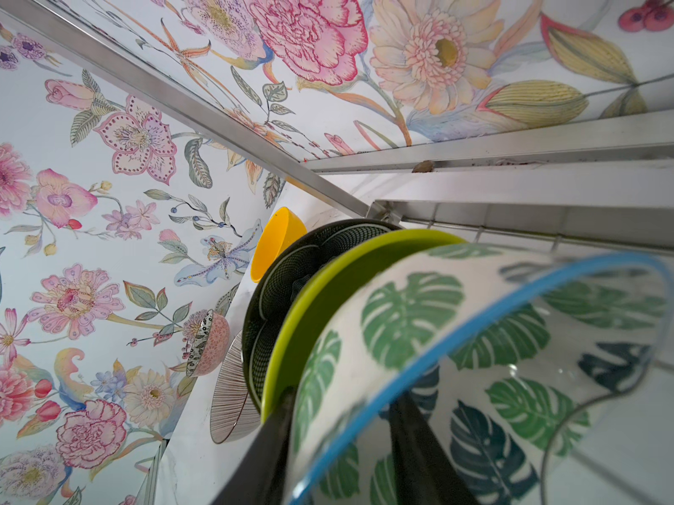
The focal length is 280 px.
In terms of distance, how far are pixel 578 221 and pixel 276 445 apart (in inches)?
5.20

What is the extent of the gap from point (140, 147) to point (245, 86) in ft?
1.03

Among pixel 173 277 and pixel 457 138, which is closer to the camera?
pixel 457 138

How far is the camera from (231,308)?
25.79 inches

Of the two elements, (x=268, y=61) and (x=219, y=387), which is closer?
(x=268, y=61)

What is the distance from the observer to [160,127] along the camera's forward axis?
23.95 inches

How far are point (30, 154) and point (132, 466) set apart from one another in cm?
70.7

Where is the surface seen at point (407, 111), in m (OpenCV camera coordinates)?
(0.075, -0.141, 0.294)

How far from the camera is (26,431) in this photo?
628 millimetres

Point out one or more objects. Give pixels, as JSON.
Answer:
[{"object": "leaf-print bowl", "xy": [407, 314]}]

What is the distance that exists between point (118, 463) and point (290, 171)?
0.92m

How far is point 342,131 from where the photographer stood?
0.42 meters

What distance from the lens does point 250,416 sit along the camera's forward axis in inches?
11.60

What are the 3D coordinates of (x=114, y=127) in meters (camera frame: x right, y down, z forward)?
(-0.455, -0.241, 0.575)

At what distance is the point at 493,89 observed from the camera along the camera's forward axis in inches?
8.37

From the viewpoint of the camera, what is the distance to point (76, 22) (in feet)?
1.62

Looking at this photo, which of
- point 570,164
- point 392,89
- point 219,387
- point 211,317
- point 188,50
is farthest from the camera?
point 211,317

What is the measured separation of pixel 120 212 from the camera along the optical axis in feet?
2.01
